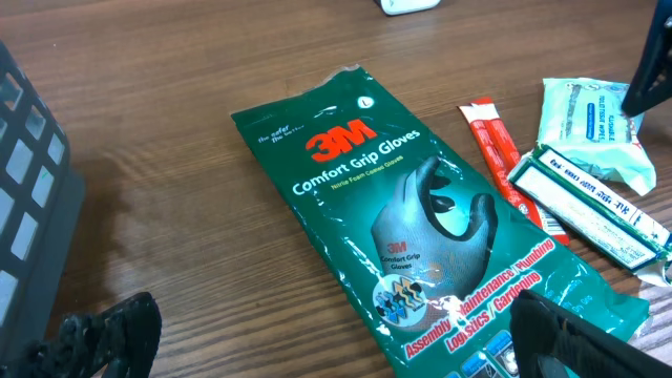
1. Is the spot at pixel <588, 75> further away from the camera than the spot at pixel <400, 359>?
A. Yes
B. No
A.
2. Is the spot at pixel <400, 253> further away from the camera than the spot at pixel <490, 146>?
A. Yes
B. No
B.
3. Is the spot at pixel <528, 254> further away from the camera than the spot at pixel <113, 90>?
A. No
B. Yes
A.
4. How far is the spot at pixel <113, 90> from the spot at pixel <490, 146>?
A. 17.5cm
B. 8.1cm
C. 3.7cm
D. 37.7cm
D.
